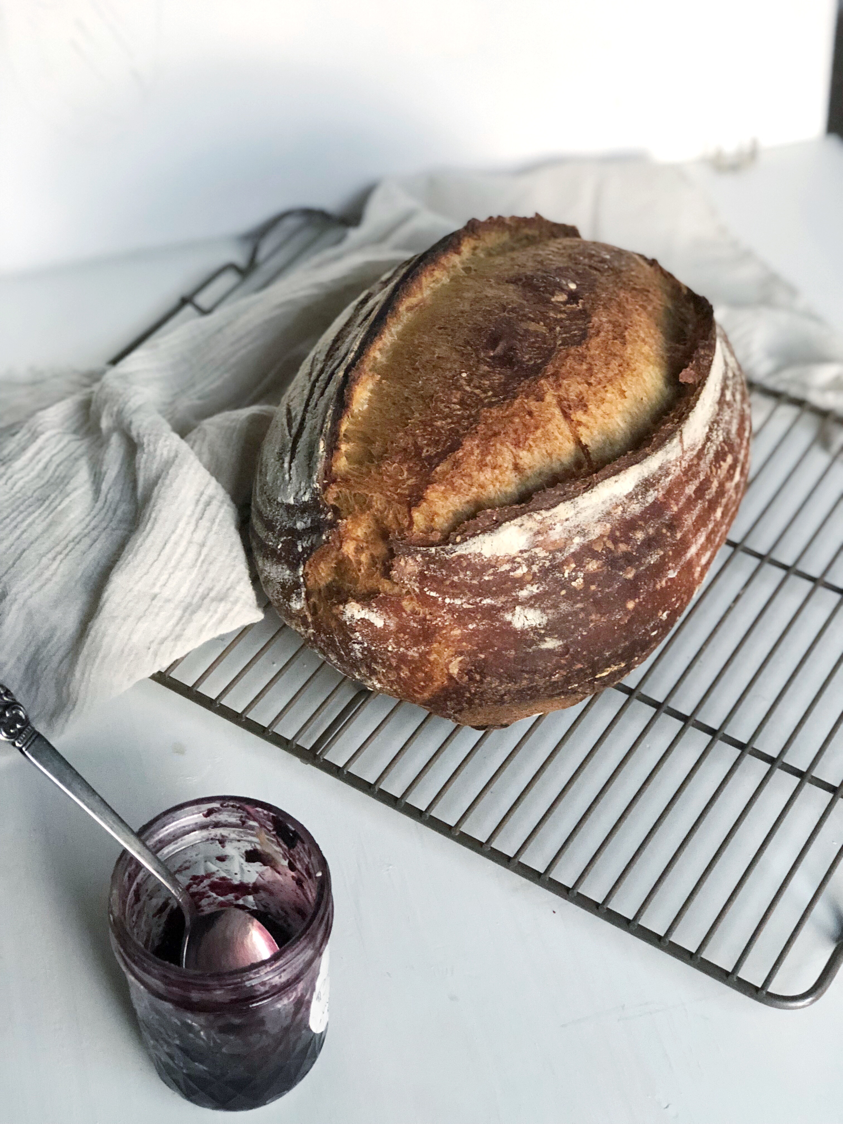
Less than 700 millimeters between the lens and the jar rim? yes
Find the depth of the glass jam jar at column 242, row 1003. Reply in plain English. Somewhere near 528 millimeters.
Tell me the distance from the viewpoint to the loaf of sourdough bread. Reply in plain English. Depth: 637 millimeters.
Which is the closer of the two, the point at column 745, row 766 or the paper label on jar at column 321, row 998? Reply in plain English. Looks like the paper label on jar at column 321, row 998.
